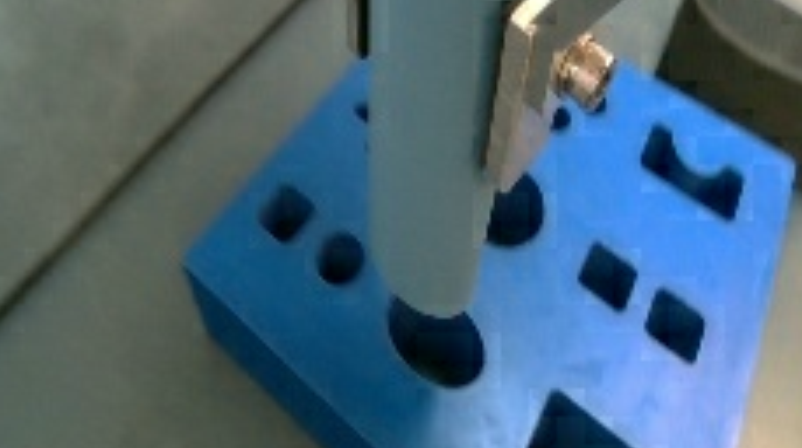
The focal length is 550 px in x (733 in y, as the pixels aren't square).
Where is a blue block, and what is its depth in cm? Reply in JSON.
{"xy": [656, 390], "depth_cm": 23.2}
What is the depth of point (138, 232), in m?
0.32
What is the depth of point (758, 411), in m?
0.28
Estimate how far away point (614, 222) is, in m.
0.28
